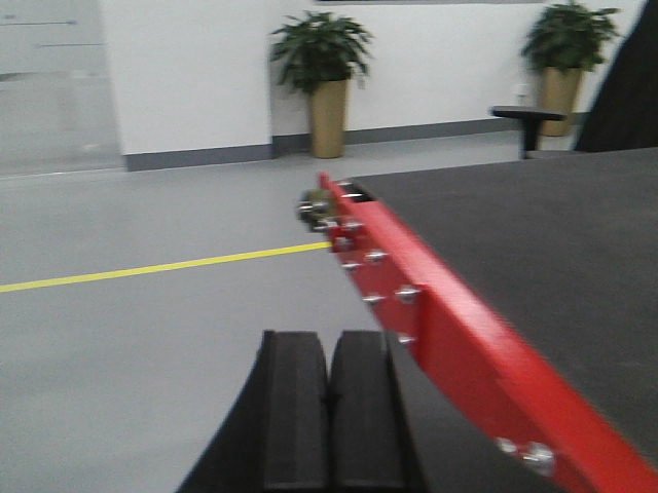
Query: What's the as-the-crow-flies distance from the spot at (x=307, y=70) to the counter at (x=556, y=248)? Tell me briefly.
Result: About 2.9 m.
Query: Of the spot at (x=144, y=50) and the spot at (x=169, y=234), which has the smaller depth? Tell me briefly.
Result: the spot at (x=169, y=234)
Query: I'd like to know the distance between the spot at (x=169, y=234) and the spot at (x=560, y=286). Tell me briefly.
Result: It's about 2.1 m.
